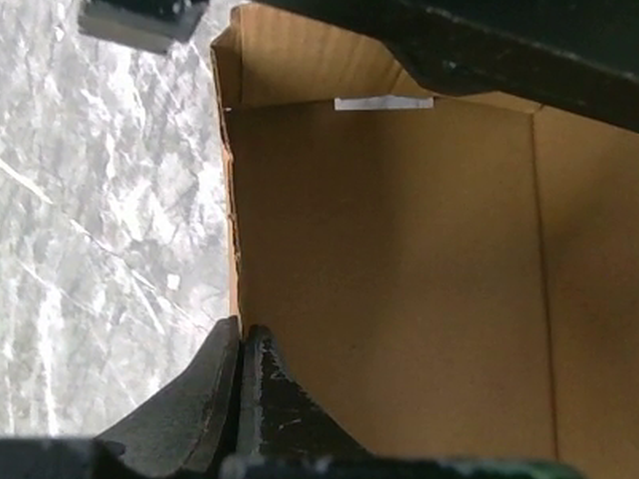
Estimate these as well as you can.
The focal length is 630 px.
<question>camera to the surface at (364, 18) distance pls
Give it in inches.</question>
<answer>2.4 in</answer>
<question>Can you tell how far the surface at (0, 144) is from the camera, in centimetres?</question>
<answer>29.1 cm</answer>
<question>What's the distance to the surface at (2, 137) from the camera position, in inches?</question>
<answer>11.4 in</answer>
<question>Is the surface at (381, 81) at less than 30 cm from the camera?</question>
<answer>yes</answer>
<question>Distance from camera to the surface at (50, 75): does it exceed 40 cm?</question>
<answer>no</answer>
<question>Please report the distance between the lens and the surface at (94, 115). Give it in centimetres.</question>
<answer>26.6 cm</answer>
